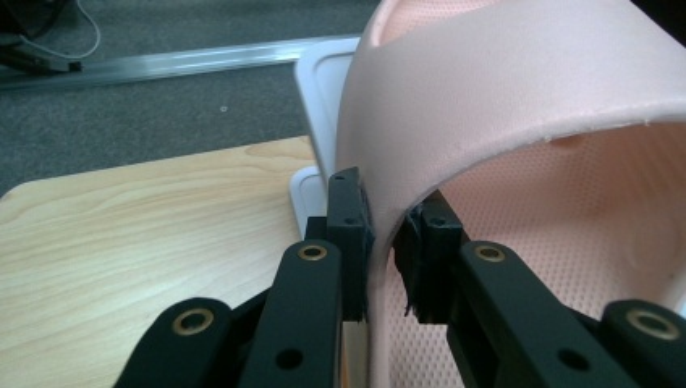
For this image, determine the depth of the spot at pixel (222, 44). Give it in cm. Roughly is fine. 115 centimeters
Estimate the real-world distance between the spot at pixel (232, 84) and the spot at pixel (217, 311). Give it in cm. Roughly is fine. 116 centimeters
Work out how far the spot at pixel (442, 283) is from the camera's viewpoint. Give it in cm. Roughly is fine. 8 centimeters
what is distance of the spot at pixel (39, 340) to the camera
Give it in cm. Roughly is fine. 26 centimeters
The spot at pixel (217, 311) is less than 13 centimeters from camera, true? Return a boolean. true
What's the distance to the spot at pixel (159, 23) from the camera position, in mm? 1144 millimeters
